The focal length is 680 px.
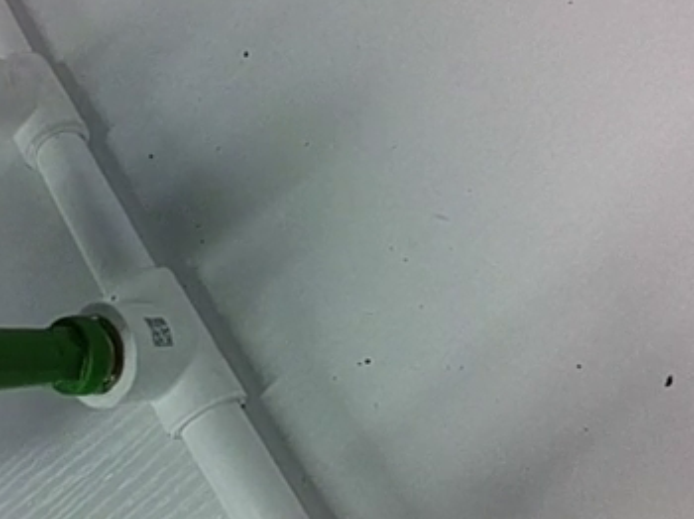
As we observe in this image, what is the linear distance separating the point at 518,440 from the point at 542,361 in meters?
0.032

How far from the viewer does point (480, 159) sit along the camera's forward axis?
0.959 feet

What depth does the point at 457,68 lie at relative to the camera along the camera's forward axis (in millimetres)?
309

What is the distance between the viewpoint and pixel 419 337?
271mm

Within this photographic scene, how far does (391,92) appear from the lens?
12.16 inches

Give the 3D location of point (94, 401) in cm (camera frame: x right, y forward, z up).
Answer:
(-8.6, 21.8, -4.8)

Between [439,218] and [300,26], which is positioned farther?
[300,26]

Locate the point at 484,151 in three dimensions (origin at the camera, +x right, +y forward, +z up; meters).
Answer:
(0.061, 0.294, 0.047)

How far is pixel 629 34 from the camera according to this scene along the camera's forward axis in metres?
0.304

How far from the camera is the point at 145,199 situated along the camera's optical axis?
0.308 m

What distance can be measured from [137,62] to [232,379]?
0.599ft

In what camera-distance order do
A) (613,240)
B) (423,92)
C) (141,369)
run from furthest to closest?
(423,92)
(613,240)
(141,369)

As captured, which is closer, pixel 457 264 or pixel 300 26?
pixel 457 264

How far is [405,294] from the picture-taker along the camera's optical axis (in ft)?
0.910

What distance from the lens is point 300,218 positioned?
29.4cm

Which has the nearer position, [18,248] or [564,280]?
[564,280]

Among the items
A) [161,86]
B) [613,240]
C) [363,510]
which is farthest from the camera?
[161,86]

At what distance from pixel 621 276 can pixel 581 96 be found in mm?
85

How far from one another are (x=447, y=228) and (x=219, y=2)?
0.173 metres

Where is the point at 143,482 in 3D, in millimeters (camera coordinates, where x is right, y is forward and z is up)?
(-83, 265, -93)

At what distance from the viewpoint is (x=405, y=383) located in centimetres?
26.6

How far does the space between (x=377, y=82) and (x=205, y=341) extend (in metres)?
0.144

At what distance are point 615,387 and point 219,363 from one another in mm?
156
